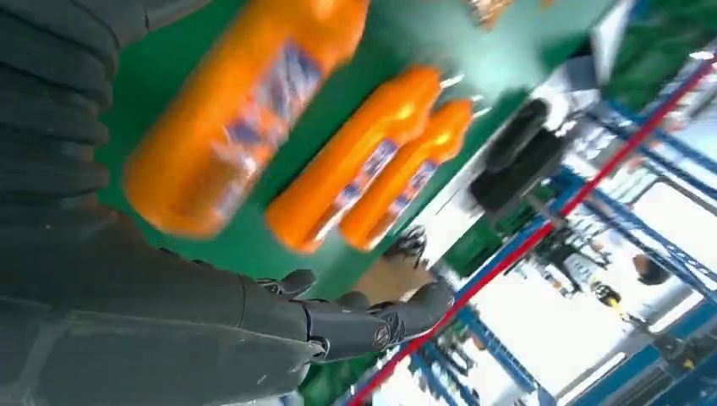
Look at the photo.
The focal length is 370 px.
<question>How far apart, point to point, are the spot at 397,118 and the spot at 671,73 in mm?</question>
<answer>The distance from the spot at 397,118 to the spot at 671,73 is 2451 mm.</answer>
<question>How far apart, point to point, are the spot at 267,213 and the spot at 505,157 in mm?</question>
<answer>The distance from the spot at 267,213 to the spot at 505,157 is 556 mm.</answer>
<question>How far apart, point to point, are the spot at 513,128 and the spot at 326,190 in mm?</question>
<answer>The distance from the spot at 513,128 to the spot at 326,190 is 535 mm.</answer>
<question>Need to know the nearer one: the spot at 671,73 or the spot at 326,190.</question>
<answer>Of the two, the spot at 671,73 and the spot at 326,190, the one nearest the camera is the spot at 326,190.</answer>
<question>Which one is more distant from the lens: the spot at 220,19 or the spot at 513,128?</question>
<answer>Between the spot at 220,19 and the spot at 513,128, the one lying at greater depth is the spot at 513,128.</answer>
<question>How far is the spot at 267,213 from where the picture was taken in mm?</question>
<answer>By my estimate, the spot at 267,213 is 460 mm from the camera.</answer>
